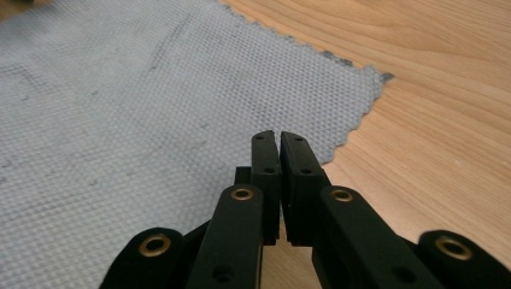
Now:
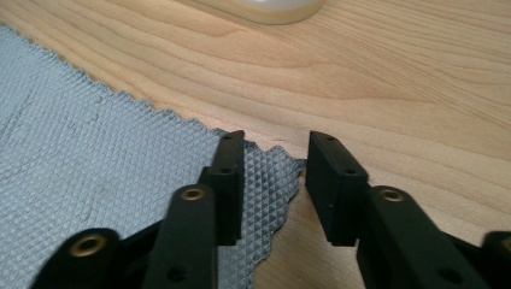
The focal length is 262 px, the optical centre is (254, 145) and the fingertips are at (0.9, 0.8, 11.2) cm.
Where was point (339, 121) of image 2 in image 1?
[411, 61]
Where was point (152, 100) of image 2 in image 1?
[276, 29]
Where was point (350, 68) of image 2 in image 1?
[422, 31]
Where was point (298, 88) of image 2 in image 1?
[381, 38]
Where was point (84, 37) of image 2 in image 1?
out of view
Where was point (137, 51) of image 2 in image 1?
[262, 1]
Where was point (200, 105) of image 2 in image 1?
[309, 38]
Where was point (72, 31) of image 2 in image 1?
out of view
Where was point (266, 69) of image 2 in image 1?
[358, 24]
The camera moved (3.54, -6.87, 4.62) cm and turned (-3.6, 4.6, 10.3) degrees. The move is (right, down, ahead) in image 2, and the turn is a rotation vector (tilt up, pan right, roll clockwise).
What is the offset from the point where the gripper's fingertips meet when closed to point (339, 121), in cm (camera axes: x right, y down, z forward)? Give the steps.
Match in image 1: (411, 61)
Lens distortion: small
Without the rotation = (411, 61) rotated by (3.6, -4.6, -10.3) degrees = (369, 22)
Shift in y = 22 - 121 = -99 px
Pixels from centre = 22 - 145 = -123 px
Depth = (focal length · move down - pixels from centre · move ahead) / shift = (262 · (-6.87) - (-123) · 4.62) / (-99) = (-1799.94 - (-568.26)) / (-99) = -1231.68 / (-99) = 12.4 cm
Right of the camera = (x - centre x) · depth / focal length = (339 - 254) · 12.4 / 262 = 4.0 cm
Down from the camera = (y - centre y) · depth / focal length = (121 - 145) · 12.4 / 262 = -1.1 cm
Offset = (right, down, depth) - fingertips = (4.0, -1.1, 12.4) - (0.9, 0.8, 11.2) = (3.1, -1.9, 1.2) cm
Would the fingertips close on that exact spot? no
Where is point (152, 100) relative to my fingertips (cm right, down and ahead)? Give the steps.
Match in image 1: (276, 29)
Lens distortion: small
Without the rotation = (276, 29) rotated by (3.6, -4.6, -10.3) degrees = (232, 9)
Shift in y = 9 - 100 = -91 px
Pixels from centre = 9 - 145 = -136 px
Depth = (focal length · move down - pixels from centre · move ahead) / shift = (262 · (-6.87) - (-136) · 4.62) / (-91) = (-1799.94 - (-628.32)) / (-91) = -1171.62 / (-91) = 12.9 cm
Right of the camera = (x - centre x) · depth / focal length = (152 - 254) · 12.9 / 262 = -5.0 cm
Down from the camera = (y - centre y) · depth / focal length = (100 - 145) · 12.9 / 262 = -2.2 cm
Offset = (right, down, depth) - fingertips = (-5.0, -2.2, 12.9) - (0.9, 0.8, 11.2) = (-5.9, -3.0, 1.7) cm
Would the fingertips close on that exact spot? no
